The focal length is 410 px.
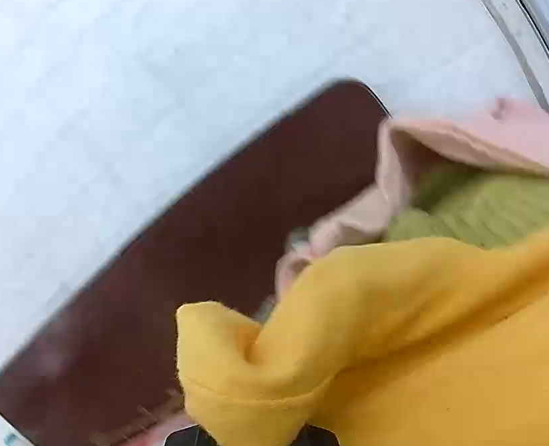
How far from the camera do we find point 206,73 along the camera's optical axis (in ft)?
1.461

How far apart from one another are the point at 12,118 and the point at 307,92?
387 millimetres

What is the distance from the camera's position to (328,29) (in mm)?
421

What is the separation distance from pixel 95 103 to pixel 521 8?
1.738 ft

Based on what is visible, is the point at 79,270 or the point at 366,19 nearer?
the point at 366,19

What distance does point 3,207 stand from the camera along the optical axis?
0.499 metres

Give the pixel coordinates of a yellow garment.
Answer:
[482, 342]

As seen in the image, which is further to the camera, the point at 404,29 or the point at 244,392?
the point at 404,29

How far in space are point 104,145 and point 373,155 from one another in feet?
1.040

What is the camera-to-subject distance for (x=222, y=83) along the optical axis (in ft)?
1.468

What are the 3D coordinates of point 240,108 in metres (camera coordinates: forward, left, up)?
(0.453, 0.037, 0.130)

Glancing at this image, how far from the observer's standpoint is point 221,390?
0.293 ft

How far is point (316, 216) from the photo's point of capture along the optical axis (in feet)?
1.458

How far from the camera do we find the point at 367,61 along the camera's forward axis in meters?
0.425

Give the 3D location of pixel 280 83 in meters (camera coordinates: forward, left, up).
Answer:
(0.442, -0.008, 0.157)

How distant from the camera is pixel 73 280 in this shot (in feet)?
1.726

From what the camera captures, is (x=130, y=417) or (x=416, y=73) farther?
(x=130, y=417)

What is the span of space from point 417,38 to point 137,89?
0.326m
